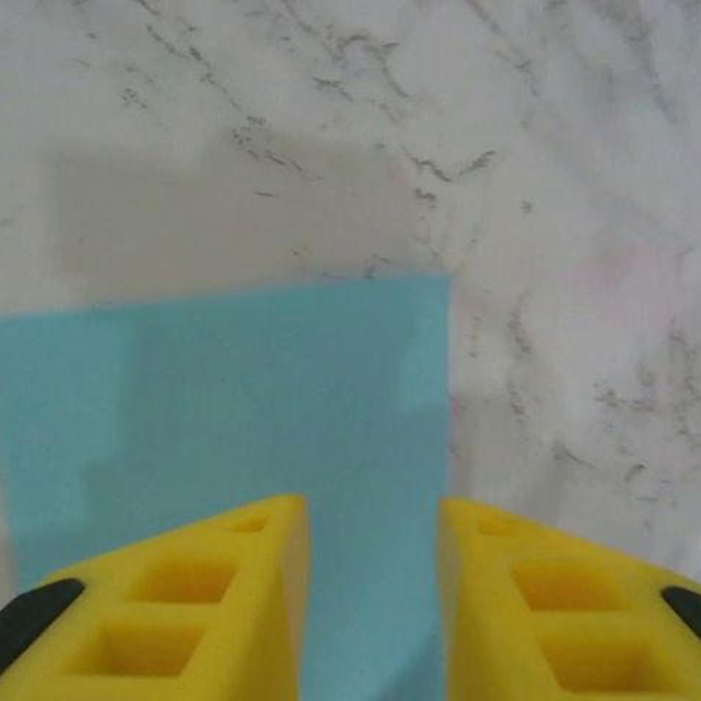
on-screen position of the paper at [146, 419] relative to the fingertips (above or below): above
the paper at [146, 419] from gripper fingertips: 4.6 cm
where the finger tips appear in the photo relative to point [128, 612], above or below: above
